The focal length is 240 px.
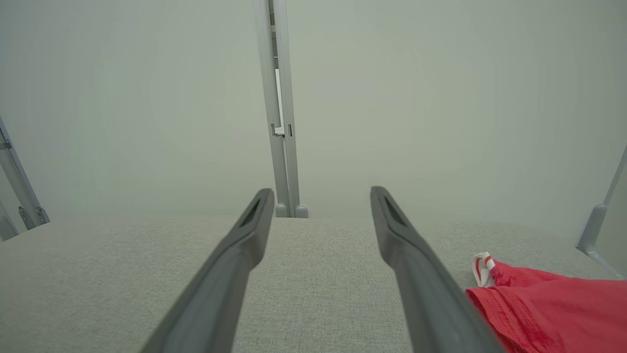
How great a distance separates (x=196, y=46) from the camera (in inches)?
25.99

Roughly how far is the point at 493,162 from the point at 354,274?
1.999 feet

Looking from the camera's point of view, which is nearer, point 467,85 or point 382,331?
point 382,331

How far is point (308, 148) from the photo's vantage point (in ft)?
2.36

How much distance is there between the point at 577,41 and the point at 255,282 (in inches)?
35.46

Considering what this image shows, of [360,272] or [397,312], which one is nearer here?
[397,312]

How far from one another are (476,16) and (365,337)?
719mm

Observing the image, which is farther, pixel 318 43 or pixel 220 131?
pixel 220 131

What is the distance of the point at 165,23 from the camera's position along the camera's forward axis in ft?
2.12

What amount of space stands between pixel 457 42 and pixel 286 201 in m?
0.65

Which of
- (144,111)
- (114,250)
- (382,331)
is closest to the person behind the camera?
(382,331)

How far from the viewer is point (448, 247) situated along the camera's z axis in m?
0.36

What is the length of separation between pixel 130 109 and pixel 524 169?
3.951 feet

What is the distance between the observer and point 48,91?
74.8 cm

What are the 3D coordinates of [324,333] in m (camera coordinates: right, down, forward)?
(0.011, 0.157, 0.239)

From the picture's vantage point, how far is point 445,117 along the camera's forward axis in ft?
2.13

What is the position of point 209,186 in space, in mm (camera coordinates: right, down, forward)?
(-348, 36, 811)

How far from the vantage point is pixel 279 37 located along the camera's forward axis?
0.62 metres

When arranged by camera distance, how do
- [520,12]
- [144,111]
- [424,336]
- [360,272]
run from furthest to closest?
[144,111]
[520,12]
[360,272]
[424,336]

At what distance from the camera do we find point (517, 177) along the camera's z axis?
27.00 inches

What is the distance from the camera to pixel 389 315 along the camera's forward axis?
0.26 meters

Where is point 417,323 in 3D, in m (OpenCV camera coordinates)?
(0.027, 0.038, 0.062)

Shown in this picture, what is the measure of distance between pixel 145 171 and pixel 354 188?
27.88 inches
